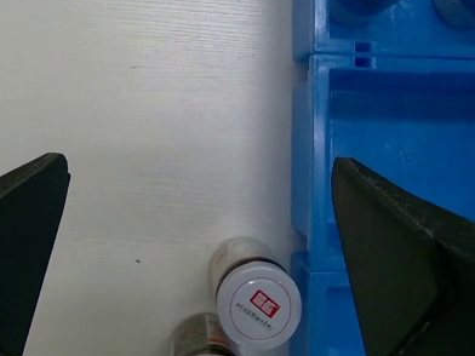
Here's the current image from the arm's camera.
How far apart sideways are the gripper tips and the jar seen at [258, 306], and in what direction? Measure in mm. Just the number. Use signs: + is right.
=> 37
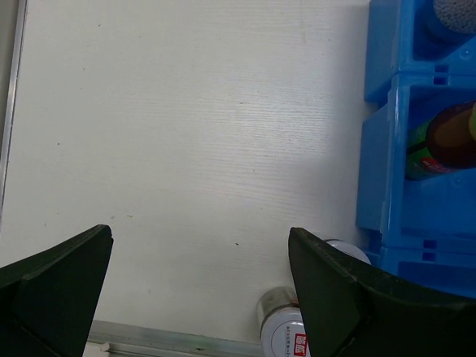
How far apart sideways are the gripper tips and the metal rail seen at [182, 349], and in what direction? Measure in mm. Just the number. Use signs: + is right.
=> -29
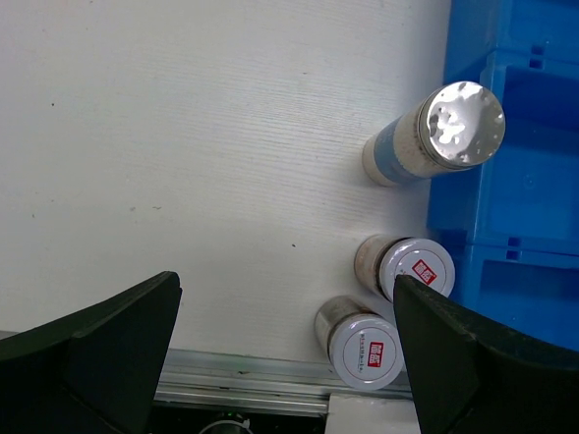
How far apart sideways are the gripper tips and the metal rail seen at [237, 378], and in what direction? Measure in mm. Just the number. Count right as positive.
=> -59
